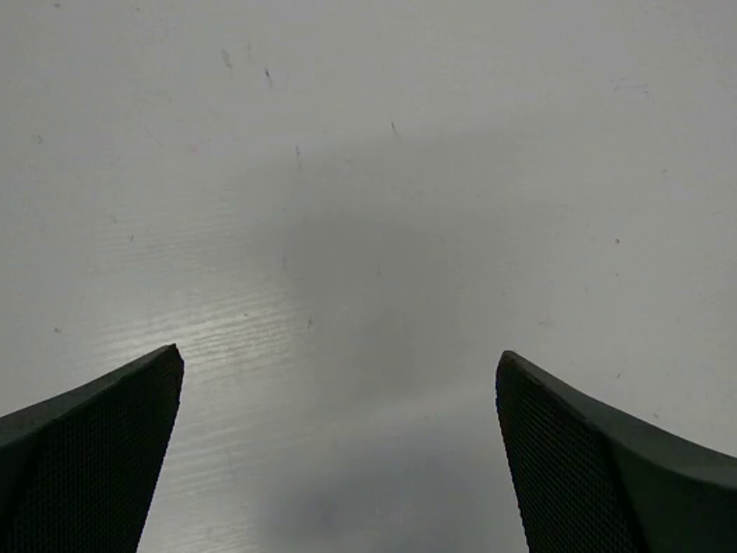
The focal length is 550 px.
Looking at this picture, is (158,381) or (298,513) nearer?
(158,381)

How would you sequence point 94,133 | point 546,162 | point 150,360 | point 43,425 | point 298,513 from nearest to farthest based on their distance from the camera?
point 43,425, point 150,360, point 298,513, point 94,133, point 546,162

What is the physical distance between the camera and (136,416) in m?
0.120

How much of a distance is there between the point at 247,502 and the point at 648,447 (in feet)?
0.840

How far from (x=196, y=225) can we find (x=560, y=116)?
0.249 m

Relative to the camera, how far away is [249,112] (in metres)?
0.343

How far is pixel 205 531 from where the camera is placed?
287 mm

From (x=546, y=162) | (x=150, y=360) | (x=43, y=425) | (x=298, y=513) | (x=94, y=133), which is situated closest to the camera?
(x=43, y=425)

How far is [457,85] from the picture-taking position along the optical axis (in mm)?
367

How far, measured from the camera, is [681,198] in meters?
0.373

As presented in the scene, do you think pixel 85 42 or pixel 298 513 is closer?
pixel 298 513

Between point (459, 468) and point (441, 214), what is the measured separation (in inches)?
6.05

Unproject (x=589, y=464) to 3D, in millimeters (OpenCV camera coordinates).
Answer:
(36, 30, 88)

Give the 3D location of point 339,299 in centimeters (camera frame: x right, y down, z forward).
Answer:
(-1.7, 1.4, 32.5)

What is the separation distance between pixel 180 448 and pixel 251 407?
44mm

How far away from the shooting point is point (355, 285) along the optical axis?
0.328 metres

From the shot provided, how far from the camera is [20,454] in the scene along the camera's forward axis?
7.9cm

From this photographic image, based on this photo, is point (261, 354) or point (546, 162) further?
point (546, 162)

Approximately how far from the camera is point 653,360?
1.131 feet

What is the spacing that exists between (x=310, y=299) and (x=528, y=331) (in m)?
0.135

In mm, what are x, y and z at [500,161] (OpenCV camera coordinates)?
(86, -75, 359)

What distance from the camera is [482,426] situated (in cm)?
32.0

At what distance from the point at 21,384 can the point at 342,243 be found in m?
0.196
